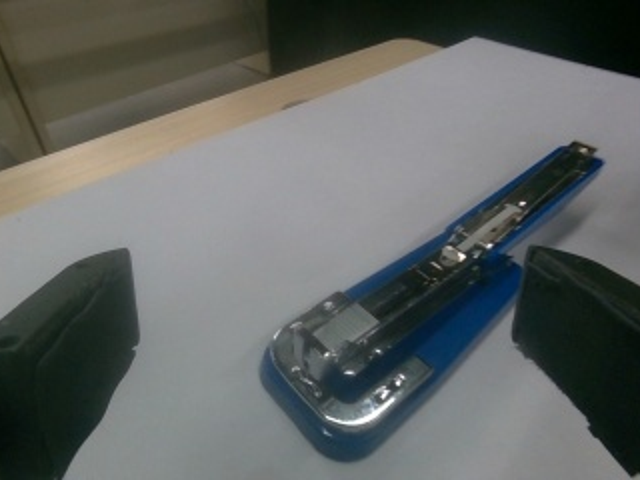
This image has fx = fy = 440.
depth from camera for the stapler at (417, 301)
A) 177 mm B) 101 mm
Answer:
A
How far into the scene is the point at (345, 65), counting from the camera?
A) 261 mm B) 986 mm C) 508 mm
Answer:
C
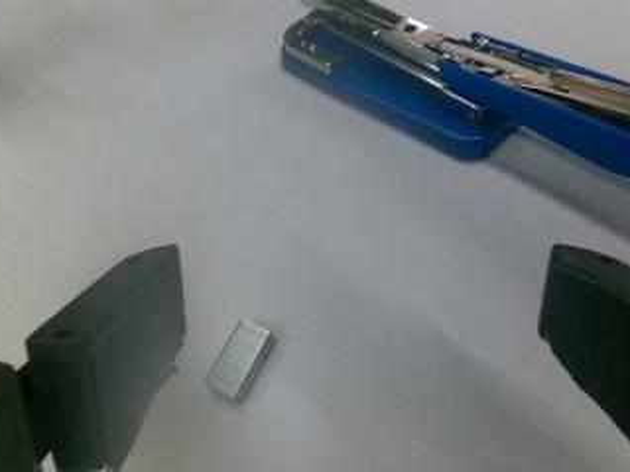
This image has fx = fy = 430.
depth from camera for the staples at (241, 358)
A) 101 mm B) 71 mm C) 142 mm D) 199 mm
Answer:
C
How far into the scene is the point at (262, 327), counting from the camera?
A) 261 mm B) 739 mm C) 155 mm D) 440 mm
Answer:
C
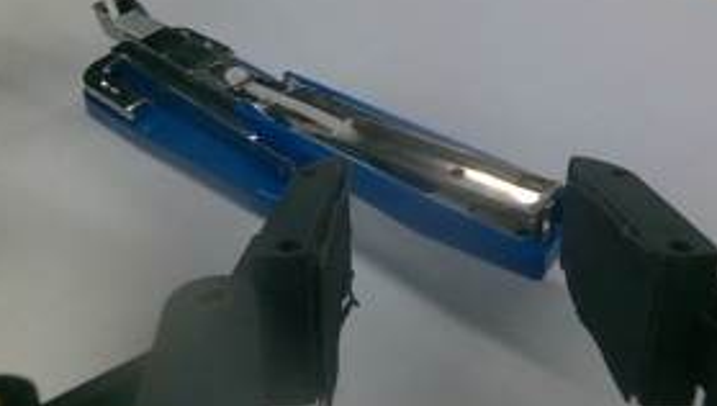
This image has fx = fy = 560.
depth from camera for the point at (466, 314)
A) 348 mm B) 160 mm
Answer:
B
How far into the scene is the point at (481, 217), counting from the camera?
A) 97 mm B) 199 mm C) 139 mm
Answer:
C
